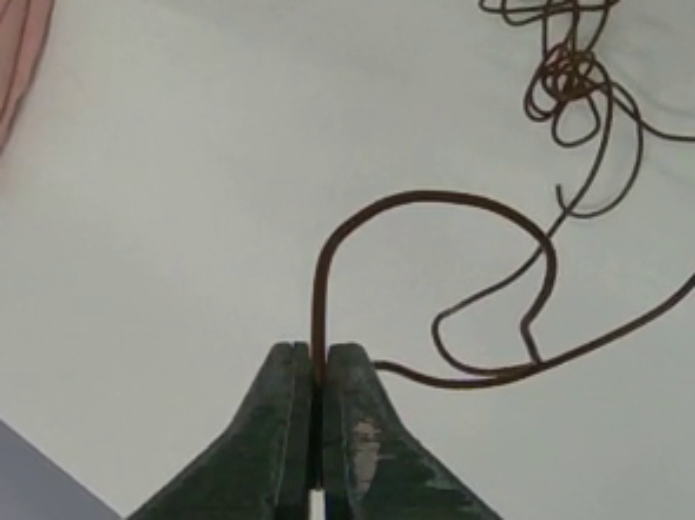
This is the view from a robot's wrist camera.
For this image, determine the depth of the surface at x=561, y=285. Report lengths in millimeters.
397 mm.
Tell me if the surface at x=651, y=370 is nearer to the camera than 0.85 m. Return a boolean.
True
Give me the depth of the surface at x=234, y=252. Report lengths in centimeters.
Approximately 49.7 cm.
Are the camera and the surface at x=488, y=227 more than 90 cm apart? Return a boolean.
False
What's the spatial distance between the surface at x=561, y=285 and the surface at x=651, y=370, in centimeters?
Estimated: 4.6 cm.
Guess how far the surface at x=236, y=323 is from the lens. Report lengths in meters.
0.508 m or so.
